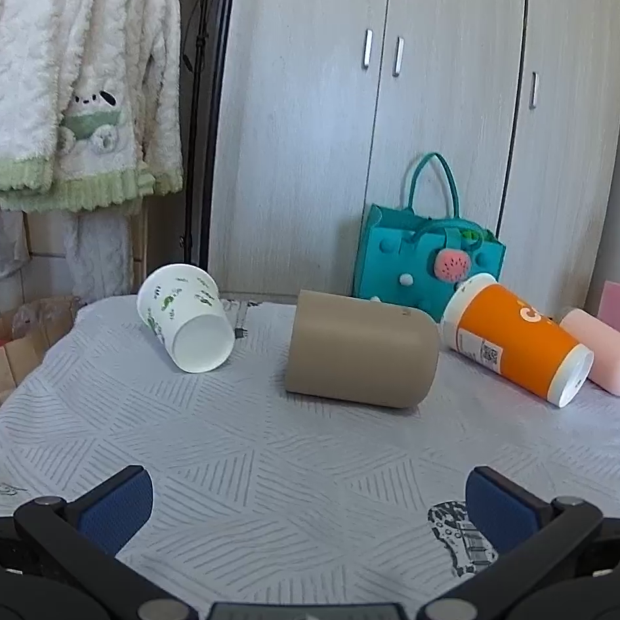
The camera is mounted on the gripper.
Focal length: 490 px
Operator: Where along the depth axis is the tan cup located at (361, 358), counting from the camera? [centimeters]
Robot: Approx. 33.3cm.
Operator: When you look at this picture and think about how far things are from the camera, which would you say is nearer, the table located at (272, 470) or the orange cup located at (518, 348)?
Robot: The table.
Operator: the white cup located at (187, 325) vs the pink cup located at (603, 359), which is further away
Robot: The pink cup.
